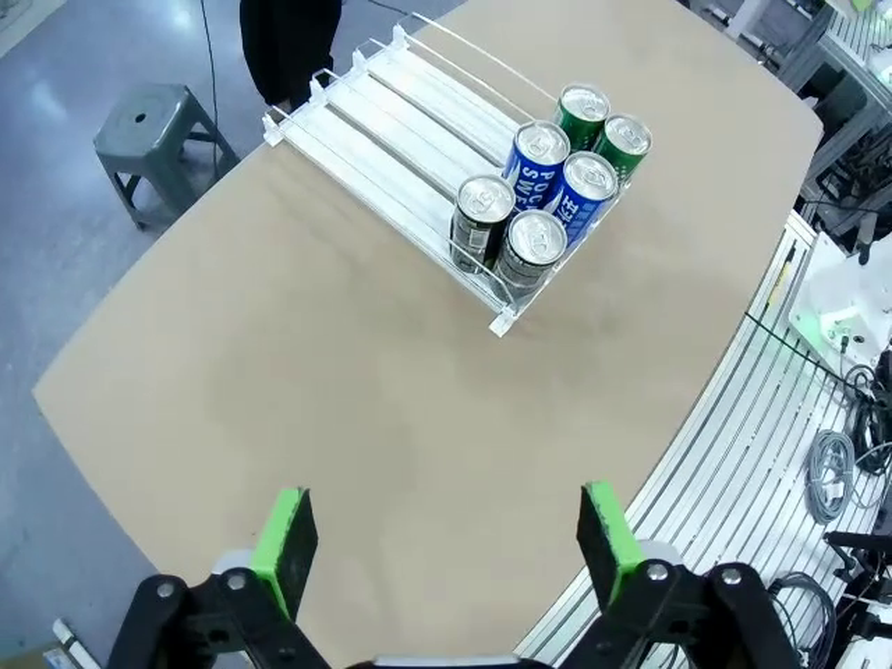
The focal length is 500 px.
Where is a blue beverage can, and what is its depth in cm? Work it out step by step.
Position in the image: (540, 147)
Edges: (509, 154), (554, 176)
Apparent size = √((554 − 509)² + (176 − 154)²) = 50 px
Real size ≈ 4.6 cm
Depth = focal length × real size ÷ apparent size = 500 × 4.6 ÷ 50 = 46.0 cm
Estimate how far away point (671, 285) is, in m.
0.564
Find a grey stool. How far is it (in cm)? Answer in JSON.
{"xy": [147, 128], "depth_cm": 108.7}
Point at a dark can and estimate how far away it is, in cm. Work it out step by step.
Position in the image: (484, 202)
Edges: (453, 216), (503, 229)
Apparent size = √((503 − 453)² + (229 − 216)²) = 52 px
Real size ≈ 4.6 cm
Depth = focal length × real size ÷ apparent size = 500 × 4.6 ÷ 52 = 44.2 cm
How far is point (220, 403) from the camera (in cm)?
48.2
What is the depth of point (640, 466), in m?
0.505
